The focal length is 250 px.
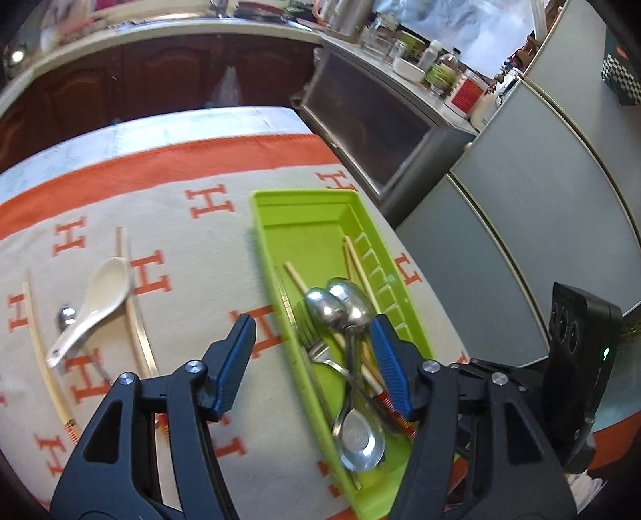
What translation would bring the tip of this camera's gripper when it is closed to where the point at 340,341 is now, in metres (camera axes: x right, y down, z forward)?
(0.023, 0.043, 0.071)

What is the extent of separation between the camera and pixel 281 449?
0.145m

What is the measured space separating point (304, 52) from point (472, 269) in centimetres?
95.2

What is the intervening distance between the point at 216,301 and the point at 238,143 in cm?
22.9

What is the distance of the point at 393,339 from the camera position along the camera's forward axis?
0.315ft

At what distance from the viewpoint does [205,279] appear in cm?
20.3

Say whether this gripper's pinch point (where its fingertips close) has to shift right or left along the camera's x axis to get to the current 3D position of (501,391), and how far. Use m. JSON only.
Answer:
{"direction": "right", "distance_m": 0.063}

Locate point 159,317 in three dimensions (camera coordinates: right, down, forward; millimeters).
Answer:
(-129, 56, 170)

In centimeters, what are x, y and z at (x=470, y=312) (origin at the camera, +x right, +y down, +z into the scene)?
(41.6, 16.6, 54.9)

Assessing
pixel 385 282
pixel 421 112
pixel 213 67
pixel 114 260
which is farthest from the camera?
pixel 213 67

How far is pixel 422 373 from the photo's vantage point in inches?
2.84

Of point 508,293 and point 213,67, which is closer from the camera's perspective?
point 508,293

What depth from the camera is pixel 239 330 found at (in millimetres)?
103

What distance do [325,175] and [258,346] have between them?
243mm

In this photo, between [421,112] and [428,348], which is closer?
[428,348]

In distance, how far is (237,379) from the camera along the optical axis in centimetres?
8.5

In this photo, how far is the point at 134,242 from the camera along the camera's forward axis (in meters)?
0.193

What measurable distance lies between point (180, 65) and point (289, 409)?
93.8 cm

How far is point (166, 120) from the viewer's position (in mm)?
304

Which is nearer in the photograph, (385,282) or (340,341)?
(340,341)

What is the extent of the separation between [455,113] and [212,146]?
0.703 metres

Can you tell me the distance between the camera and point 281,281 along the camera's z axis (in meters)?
0.225

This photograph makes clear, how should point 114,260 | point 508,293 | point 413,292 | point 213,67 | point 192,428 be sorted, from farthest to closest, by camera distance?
point 213,67 → point 508,293 → point 413,292 → point 114,260 → point 192,428

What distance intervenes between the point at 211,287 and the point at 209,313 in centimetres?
2.5

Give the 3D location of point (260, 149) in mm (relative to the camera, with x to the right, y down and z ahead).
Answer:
(-76, -143, 321)

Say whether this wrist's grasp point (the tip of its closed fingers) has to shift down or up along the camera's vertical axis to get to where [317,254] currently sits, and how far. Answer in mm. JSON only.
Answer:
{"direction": "up", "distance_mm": 31}

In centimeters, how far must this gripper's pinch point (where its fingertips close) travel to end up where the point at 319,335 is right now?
8.7
